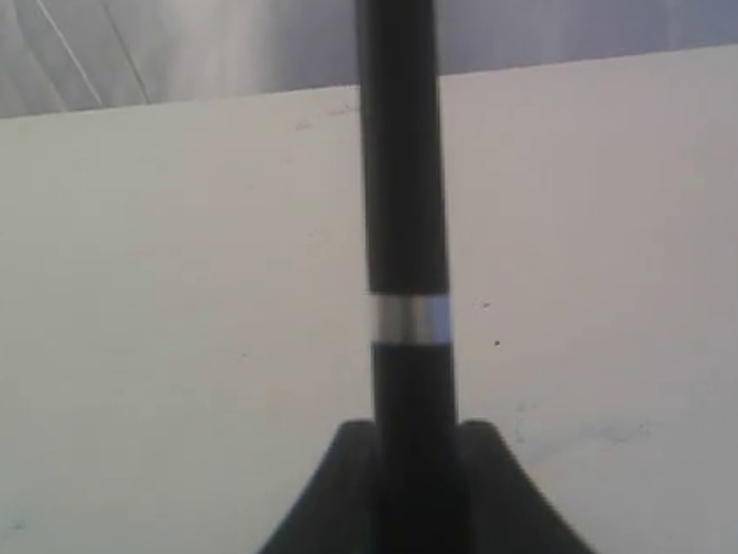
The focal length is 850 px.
The point at (x=647, y=270) further away than the point at (x=457, y=161)? Return JSON.
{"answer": false}
What's the 3D distance the point at (x=706, y=523) to the point at (x=694, y=472), in millimeters? Return JSON.
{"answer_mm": 20}
Which object lies further away from the lens, the point at (x=694, y=472) or the point at (x=292, y=290)? Return JSON.
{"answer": "point at (x=292, y=290)"}
How far does the camera sit from the point at (x=161, y=516), in millimeters? Return JSON.
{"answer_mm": 345}
